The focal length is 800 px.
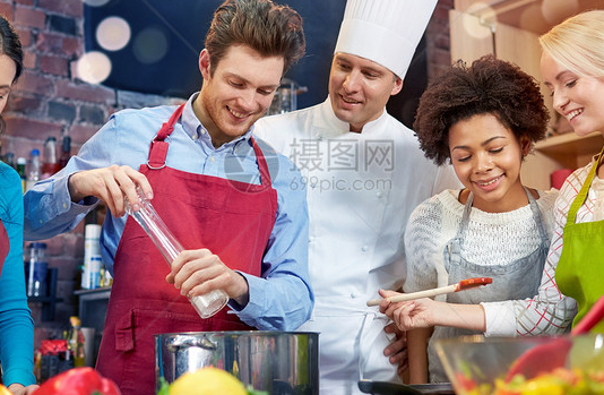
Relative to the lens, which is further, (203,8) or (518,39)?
(203,8)

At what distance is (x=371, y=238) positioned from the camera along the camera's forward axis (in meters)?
2.09

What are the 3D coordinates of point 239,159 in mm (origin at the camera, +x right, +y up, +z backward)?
(-148, 91, -1877)

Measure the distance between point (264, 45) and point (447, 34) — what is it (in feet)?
8.07

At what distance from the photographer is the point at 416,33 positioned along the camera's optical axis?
223cm

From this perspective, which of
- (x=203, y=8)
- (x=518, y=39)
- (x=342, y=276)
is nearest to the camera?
(x=342, y=276)

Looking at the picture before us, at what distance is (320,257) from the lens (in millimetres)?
2085

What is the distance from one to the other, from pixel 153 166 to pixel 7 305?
0.43 meters

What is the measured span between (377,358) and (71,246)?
1.86 meters

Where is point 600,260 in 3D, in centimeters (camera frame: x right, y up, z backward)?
(55, -12, -146)

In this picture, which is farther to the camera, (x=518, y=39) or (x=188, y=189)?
(x=518, y=39)

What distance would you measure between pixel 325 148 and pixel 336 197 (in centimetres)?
17

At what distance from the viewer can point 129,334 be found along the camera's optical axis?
164 cm

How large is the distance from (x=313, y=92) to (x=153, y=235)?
192 cm

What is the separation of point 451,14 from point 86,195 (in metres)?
1.55

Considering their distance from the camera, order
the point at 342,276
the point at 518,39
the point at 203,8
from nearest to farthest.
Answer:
the point at 342,276
the point at 518,39
the point at 203,8

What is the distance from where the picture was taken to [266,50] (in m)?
1.79

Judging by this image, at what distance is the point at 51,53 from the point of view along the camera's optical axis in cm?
340

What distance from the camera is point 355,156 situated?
2.20 metres

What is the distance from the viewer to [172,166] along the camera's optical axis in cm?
182

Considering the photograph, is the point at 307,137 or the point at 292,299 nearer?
the point at 292,299

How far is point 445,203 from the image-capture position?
6.18 feet

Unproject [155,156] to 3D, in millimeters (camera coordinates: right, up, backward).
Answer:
(-329, 92, -1792)
